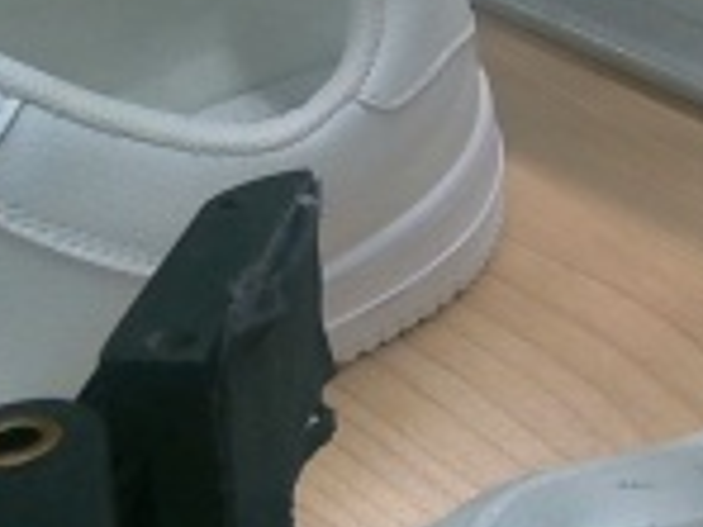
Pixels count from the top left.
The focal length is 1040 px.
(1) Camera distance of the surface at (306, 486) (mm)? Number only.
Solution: 231
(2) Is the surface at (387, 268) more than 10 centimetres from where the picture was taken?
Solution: yes
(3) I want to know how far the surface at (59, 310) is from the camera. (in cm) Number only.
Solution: 19.0
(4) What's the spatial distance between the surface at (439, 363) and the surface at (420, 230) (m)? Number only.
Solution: 0.036
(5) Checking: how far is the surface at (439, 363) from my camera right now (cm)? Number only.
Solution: 24.4
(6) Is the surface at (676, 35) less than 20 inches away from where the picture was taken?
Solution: yes
